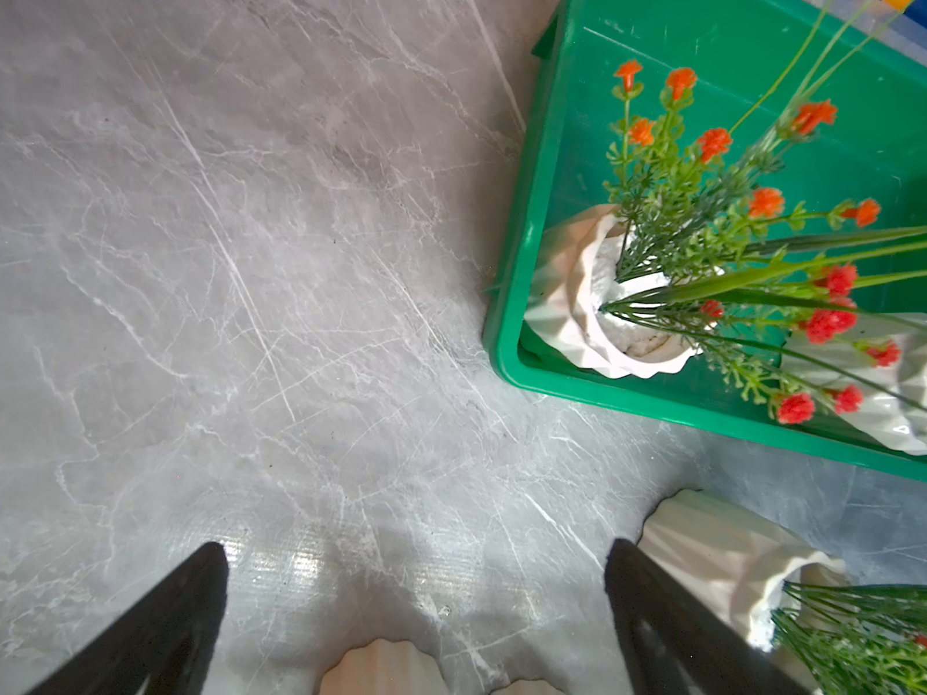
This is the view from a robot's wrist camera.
Input: What's nearer the fingertips, the green storage box at [718, 37] or the orange flower at [769, 201]? Answer in JSON.
Output: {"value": "orange flower"}
